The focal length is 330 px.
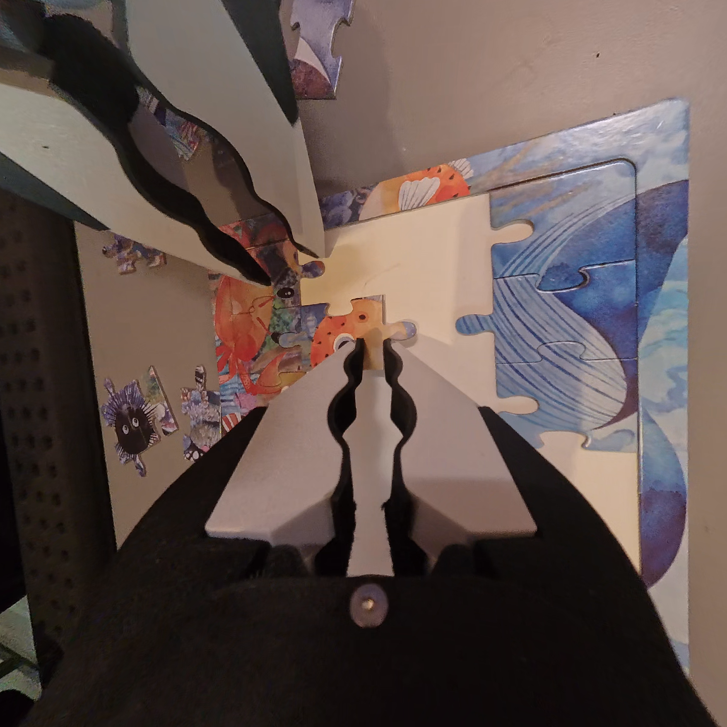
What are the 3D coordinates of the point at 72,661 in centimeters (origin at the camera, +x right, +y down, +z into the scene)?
(-4.1, 4.2, 4.6)

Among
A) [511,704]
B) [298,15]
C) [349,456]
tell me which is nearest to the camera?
[511,704]

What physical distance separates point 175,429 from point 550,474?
0.22 metres

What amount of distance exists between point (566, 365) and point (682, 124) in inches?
3.33

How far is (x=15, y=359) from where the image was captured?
261 millimetres

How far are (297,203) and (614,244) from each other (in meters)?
0.11

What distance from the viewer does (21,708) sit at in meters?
0.26

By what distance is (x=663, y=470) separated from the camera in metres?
0.11

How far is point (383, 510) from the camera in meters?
0.16

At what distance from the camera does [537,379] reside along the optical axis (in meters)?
0.13

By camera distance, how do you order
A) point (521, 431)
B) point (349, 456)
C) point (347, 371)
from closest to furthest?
point (349, 456)
point (347, 371)
point (521, 431)

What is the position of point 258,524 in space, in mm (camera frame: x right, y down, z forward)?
(-20, 31, 64)

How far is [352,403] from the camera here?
4.16 inches

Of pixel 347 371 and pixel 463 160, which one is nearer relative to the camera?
pixel 347 371

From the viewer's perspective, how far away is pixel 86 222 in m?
0.11

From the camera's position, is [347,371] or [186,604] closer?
[186,604]

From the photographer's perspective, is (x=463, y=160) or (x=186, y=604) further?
(x=463, y=160)

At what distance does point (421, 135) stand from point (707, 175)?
10.1 cm

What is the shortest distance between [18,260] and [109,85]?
0.23 m

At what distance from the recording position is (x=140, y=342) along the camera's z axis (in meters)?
0.23

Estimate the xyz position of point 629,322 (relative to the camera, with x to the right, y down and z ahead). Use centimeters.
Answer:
(9.5, -1.4, 11.6)

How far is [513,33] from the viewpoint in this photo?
129 millimetres

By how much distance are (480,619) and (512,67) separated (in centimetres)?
17.5
